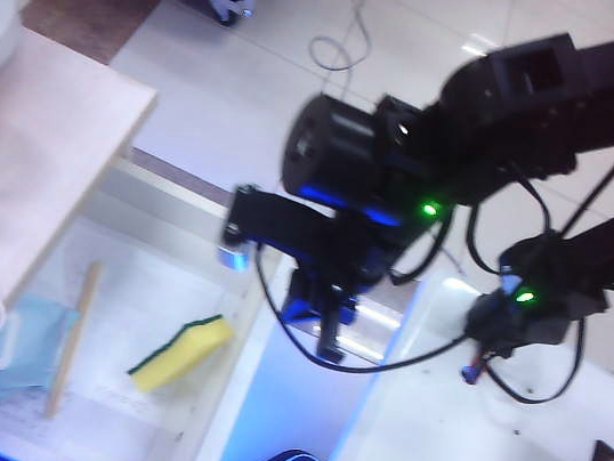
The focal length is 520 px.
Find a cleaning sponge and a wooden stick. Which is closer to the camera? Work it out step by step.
Cleaning sponge: pixel (185, 353), depth ≈ 54.0 cm
Wooden stick: pixel (73, 338), depth ≈ 60.9 cm
Compare the depths: 54.0 < 60.9
Answer: cleaning sponge
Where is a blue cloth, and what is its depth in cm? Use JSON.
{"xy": [18, 348], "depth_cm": 56.9}
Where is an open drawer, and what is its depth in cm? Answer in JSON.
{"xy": [223, 388], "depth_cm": 52.3}
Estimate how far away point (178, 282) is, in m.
0.683
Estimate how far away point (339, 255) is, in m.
0.372
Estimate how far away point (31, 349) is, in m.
0.577
